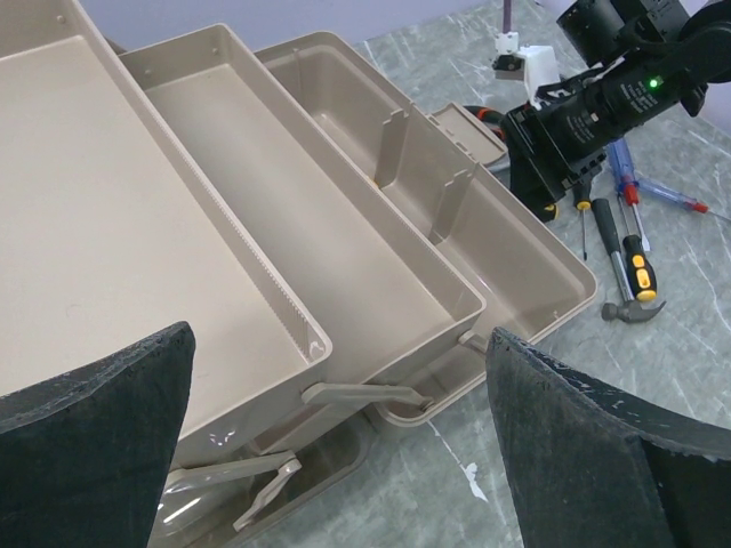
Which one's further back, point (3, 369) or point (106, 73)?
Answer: point (106, 73)
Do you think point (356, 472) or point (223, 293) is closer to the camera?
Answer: point (223, 293)
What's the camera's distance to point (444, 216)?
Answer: approximately 0.511 meters
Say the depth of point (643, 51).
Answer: approximately 0.384 meters
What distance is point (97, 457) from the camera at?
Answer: approximately 0.093 meters
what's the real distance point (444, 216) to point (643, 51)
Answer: approximately 0.217 meters
